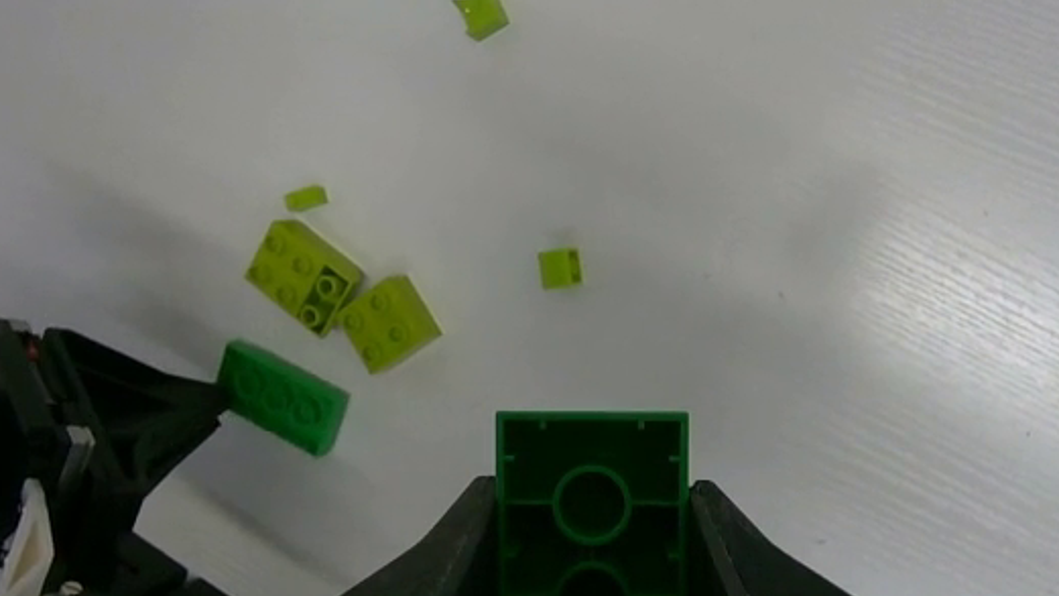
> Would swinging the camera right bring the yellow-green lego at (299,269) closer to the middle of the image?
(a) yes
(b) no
b
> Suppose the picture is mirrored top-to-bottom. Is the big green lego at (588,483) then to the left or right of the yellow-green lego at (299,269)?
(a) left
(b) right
b
